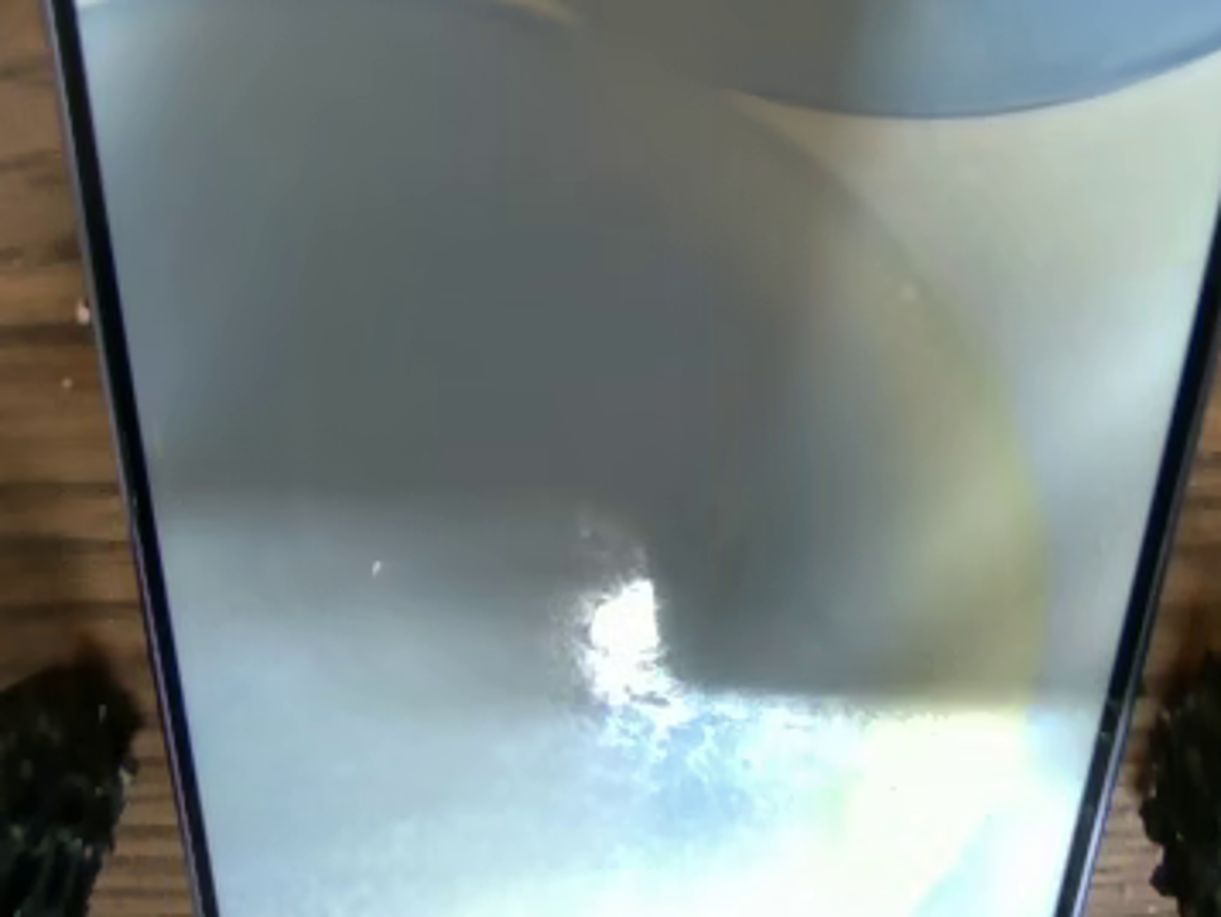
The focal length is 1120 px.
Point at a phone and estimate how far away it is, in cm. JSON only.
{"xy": [675, 73], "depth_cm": 6.7}
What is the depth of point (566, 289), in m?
0.073
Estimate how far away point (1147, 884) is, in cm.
10.4
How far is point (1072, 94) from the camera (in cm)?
6.7
